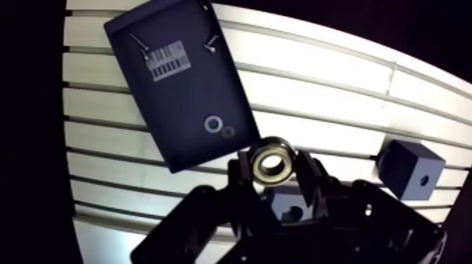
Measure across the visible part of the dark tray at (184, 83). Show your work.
True size ≈ 12.8 cm
Edges: (135, 99), (232, 60)
Size in pixels = √((232 - 135)² + (99 - 60)²) = 105 px
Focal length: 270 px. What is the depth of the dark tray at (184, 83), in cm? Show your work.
Distance from the camera = focal length × true size / size in pixels = 270 × 12.8 / 105 = 32.9 cm
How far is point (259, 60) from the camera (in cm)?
32.8
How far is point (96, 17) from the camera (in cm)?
29.6
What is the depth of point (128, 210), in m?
0.41
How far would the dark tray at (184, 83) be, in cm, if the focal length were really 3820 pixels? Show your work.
Distance from the camera = focal length × true size / size in pixels = 3820 × 12.8 / 105 = 465.7 cm
